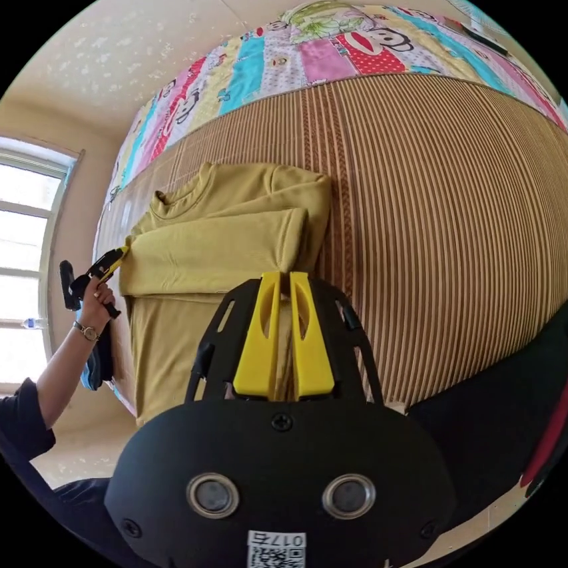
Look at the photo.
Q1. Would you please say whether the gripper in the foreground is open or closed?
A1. Nearly or fully closed

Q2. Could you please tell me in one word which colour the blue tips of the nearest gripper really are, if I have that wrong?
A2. Yellow

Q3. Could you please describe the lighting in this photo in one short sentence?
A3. The room is lit by bright daylight coming through the window on the left.

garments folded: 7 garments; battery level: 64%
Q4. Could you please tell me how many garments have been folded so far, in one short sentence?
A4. So far, 7 garments have been folded.

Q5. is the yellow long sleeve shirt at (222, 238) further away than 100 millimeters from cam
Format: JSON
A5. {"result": true}

